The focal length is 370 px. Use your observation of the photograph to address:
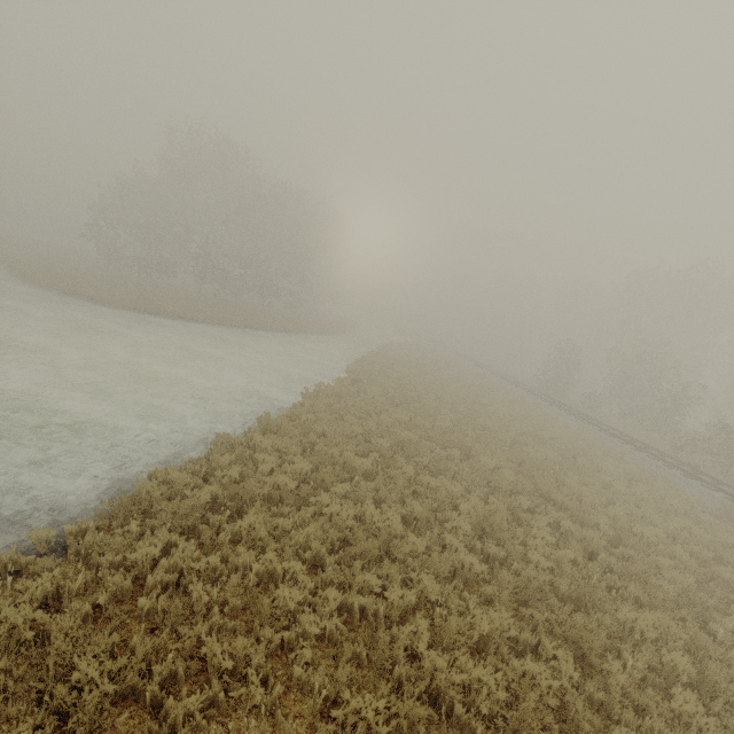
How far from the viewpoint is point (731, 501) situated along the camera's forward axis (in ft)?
50.7

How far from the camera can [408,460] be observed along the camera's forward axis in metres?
11.7

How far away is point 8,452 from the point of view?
8078mm

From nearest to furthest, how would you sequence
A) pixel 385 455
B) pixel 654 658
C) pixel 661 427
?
1. pixel 654 658
2. pixel 385 455
3. pixel 661 427

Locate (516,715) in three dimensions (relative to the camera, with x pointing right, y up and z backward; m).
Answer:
(1.88, -4.38, -4.62)

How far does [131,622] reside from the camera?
4.95m

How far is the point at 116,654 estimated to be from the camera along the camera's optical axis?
170 inches

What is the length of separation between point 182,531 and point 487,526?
6686mm

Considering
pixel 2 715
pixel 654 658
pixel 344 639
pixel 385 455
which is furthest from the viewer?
pixel 385 455

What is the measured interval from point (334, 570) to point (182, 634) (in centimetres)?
263

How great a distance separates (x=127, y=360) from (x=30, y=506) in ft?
35.5

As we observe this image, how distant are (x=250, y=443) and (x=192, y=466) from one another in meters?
2.03

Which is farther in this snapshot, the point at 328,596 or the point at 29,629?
the point at 328,596

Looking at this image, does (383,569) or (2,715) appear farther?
(383,569)

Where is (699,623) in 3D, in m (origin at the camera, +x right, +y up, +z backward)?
(7.28, -5.62, -8.05)

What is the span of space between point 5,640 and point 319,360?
22366 mm

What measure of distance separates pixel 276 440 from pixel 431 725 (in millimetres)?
7353

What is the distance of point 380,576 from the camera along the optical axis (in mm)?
6605

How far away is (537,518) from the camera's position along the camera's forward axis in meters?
10.0

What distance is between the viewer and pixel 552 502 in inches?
451

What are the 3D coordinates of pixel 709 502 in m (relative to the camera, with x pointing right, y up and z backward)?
(14.16, -5.62, -15.18)

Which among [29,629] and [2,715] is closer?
[2,715]
